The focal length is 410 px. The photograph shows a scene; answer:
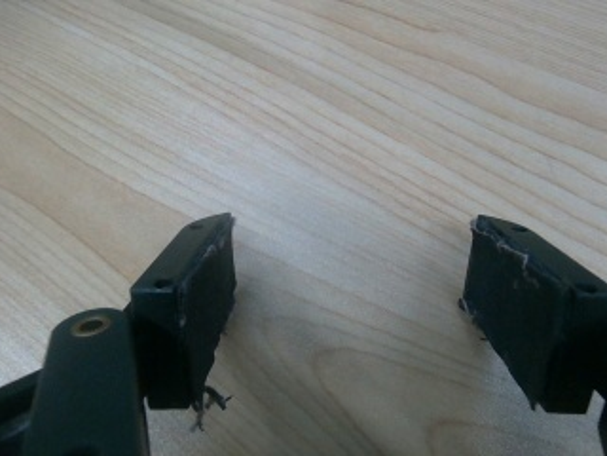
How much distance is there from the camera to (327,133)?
0.14 metres

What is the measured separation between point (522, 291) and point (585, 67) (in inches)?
4.88

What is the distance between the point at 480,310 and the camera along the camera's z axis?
0.09 meters

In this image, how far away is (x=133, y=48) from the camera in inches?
6.15

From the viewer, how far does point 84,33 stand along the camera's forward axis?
0.529ft

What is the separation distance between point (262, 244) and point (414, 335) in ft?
0.15

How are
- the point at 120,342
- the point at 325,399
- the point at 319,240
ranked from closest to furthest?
the point at 120,342, the point at 325,399, the point at 319,240

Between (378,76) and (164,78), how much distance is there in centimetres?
7.7

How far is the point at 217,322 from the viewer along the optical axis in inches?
3.20

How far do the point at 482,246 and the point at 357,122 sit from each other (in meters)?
0.07

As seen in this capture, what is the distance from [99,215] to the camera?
12.0 cm

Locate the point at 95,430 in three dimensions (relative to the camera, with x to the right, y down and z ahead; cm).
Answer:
(-2.3, 2.2, 4.6)

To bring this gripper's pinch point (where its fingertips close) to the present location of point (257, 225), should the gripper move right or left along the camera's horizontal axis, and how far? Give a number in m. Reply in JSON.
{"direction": "left", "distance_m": 0.024}

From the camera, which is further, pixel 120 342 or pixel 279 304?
pixel 279 304

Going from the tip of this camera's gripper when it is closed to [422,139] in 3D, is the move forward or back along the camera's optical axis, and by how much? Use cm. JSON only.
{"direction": "forward", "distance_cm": 2.1}

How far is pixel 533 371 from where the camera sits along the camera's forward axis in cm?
6.9

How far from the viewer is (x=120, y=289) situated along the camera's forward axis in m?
0.11

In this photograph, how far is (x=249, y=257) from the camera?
11.4 centimetres

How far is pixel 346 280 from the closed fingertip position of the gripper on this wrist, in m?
0.008

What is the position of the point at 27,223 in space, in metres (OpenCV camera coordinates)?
(-0.079, -0.001, 0.119)

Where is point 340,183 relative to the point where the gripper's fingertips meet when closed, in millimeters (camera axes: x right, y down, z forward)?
(1, -20, 13)

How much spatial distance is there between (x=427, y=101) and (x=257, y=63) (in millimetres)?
63

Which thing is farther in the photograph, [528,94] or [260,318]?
[528,94]

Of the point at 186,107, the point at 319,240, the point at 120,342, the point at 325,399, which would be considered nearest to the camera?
the point at 120,342

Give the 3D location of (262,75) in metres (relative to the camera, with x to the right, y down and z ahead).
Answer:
(-0.015, -0.055, 0.148)

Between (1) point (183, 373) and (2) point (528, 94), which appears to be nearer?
(1) point (183, 373)

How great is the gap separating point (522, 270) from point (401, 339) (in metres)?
0.04
